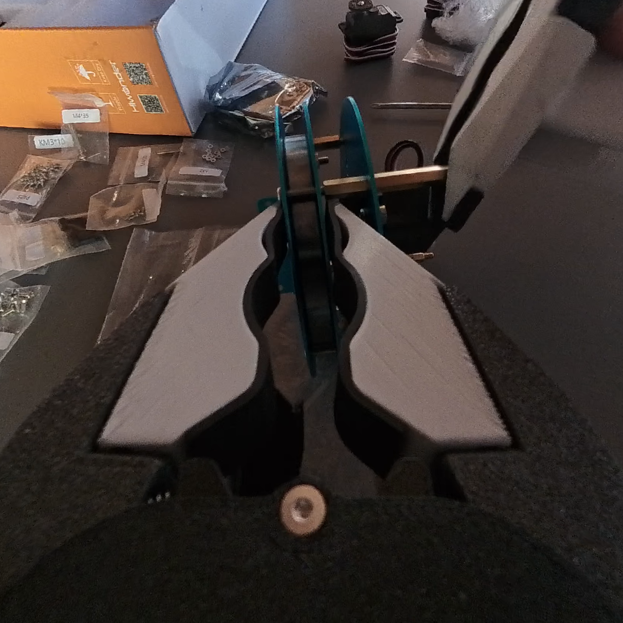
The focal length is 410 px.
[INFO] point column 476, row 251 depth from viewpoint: 0.25 meters
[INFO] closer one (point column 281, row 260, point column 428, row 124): Point column 281, row 260
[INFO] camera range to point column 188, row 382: 0.08 meters
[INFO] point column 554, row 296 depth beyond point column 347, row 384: 0.15 meters
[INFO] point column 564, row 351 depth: 0.22 meters
